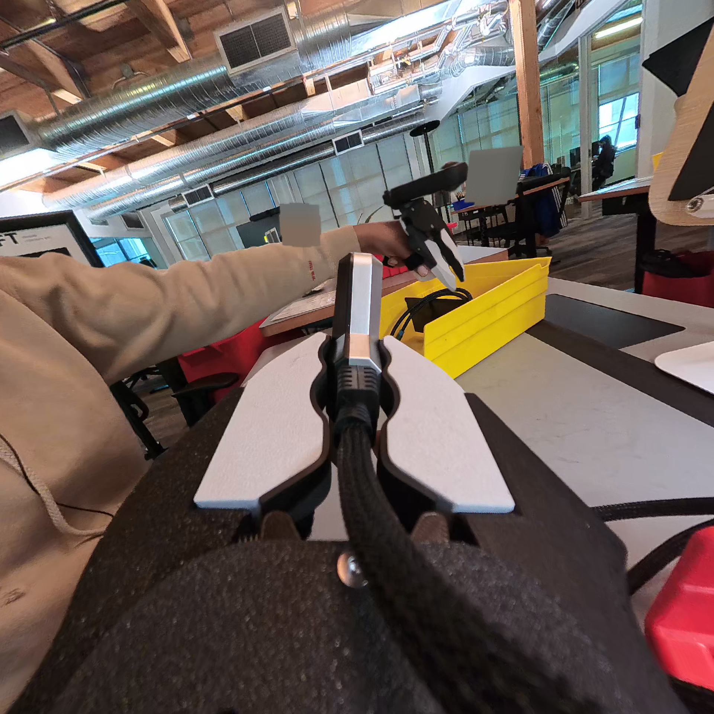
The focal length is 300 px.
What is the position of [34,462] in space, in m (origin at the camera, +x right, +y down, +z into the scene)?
(-0.305, 0.100, 0.282)

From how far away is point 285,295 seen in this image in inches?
18.82

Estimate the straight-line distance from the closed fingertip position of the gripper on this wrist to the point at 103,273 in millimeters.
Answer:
414

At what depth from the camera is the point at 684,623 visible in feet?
0.379

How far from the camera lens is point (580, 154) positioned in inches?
178.51

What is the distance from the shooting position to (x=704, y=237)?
2655 mm

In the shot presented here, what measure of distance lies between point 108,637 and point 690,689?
183 mm

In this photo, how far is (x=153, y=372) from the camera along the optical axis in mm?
3977

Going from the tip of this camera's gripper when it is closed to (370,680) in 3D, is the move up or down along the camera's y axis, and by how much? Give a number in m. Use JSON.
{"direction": "down", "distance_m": 0.050}

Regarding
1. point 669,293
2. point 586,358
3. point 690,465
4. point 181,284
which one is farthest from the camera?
point 669,293

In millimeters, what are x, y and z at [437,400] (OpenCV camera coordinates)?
(25, 13, 91)

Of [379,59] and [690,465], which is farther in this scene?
[379,59]

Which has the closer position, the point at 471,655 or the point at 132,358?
the point at 471,655

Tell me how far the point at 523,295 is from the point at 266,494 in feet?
1.640

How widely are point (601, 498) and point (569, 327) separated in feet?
1.047

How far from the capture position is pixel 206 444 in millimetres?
75

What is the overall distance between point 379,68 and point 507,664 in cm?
622.9

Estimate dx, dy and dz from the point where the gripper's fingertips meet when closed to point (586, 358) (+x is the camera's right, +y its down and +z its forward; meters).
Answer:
(0.293, 0.010, 0.237)

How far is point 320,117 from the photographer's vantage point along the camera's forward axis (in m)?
4.971

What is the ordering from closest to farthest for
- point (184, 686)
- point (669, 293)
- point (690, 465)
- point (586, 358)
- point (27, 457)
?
point (184, 686), point (690, 465), point (27, 457), point (586, 358), point (669, 293)

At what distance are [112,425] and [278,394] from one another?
395 millimetres

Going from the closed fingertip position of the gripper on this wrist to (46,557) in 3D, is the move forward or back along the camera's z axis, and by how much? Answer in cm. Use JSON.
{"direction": "forward", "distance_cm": 11.8}

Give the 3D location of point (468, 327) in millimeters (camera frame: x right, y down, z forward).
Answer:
(153, -41, 412)

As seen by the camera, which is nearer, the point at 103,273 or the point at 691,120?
the point at 691,120

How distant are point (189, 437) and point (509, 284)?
46.3cm

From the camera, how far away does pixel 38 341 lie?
31.7 centimetres

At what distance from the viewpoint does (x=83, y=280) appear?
36.3 centimetres
